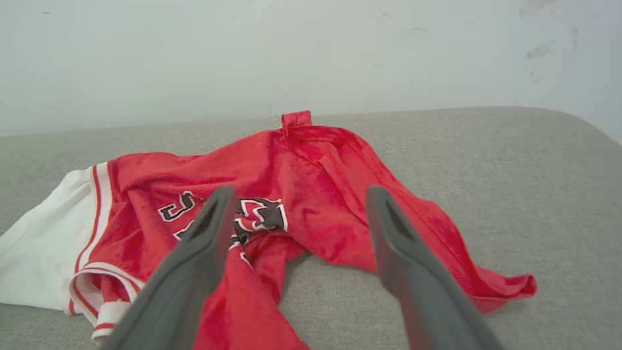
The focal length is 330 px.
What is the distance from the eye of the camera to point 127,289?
20.6 cm

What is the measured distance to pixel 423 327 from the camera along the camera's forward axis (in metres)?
0.069

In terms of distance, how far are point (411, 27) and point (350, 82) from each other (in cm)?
13.6

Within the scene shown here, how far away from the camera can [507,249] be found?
0.862 ft

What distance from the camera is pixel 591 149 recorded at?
37.2 cm

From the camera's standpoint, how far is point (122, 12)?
55.4 cm

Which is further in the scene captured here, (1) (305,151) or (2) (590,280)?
(1) (305,151)

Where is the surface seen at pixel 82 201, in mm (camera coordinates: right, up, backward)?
(-229, -26, -316)

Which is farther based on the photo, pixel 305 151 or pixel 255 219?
pixel 305 151

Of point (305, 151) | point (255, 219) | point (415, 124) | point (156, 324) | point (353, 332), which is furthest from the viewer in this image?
point (415, 124)

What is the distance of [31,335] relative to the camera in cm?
22.7

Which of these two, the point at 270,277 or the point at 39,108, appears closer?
the point at 270,277

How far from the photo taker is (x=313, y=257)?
0.862ft

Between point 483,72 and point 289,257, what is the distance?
0.531 meters

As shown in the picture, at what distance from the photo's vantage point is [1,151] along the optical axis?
47.7 centimetres

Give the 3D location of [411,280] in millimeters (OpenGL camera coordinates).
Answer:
(24, -25, -77)

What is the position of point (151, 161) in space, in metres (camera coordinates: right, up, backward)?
(-0.161, 0.014, -0.323)

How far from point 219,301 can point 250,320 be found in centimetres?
2.6

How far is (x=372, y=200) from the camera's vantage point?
0.336ft

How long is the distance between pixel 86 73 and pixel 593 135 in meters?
0.832

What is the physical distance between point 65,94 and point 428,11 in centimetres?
71.9

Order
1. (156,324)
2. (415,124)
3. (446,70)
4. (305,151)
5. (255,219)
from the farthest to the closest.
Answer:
(446,70), (415,124), (305,151), (255,219), (156,324)

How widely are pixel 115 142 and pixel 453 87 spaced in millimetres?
574
